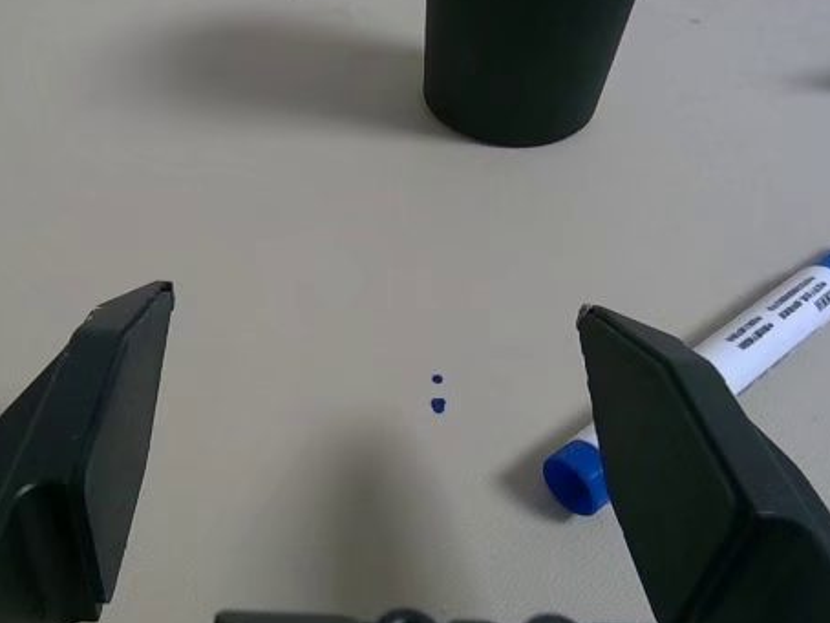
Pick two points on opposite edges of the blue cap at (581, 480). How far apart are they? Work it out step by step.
Actual size: about 1.3 cm
Edges: (561, 450), (599, 508)
Size in pixels = sqrt((599 - 561)^2 + (508 - 450)^2) = 69 px
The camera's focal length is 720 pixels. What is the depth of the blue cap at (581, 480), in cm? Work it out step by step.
Distance = focal length * actual size / size in pixels = 720 * 1.3 / 69 = 13.6 cm
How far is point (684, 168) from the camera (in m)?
0.235
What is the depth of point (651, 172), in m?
0.235
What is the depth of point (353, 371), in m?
0.182
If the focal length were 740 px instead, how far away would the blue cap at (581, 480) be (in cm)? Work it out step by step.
Distance = focal length * actual size / size in pixels = 740 * 1.3 / 69 = 13.9 cm
